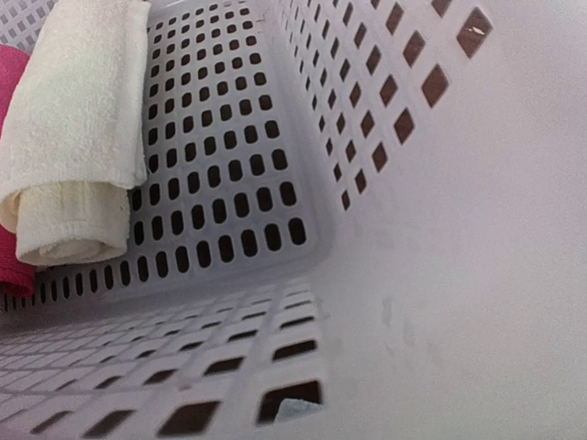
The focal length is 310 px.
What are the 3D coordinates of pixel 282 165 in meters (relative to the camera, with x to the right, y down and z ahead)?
(-0.008, -0.027, 0.130)

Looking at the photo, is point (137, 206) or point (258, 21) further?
point (258, 21)

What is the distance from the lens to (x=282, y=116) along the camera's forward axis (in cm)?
13.6

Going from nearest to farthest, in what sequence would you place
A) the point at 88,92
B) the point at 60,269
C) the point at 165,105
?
1. the point at 88,92
2. the point at 60,269
3. the point at 165,105

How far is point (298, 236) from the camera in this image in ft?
0.402

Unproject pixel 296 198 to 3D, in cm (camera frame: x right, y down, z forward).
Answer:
(-0.2, -1.3, 12.6)

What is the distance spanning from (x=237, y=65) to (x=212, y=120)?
0.125ft

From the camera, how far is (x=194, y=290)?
0.118m

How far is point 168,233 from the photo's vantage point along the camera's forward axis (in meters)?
0.124

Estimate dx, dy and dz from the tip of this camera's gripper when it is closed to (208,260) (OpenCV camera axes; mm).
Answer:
(-38, -40, 28)

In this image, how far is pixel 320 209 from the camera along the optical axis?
123mm

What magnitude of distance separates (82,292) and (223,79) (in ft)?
0.418

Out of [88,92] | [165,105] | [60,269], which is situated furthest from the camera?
[165,105]

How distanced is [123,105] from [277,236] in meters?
0.087

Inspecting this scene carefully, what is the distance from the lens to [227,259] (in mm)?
121

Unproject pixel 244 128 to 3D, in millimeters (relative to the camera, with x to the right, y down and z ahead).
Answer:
(-26, -46, 136)

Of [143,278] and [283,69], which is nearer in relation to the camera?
[143,278]

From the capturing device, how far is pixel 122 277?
0.120 m

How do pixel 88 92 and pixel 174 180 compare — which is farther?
pixel 174 180

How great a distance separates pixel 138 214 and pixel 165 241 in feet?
0.066

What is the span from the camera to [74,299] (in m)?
0.117

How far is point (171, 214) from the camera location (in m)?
0.127

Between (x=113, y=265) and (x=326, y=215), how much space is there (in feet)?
0.319

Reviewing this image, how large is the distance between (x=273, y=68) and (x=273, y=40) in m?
0.023

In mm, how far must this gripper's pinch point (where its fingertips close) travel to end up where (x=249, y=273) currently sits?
49
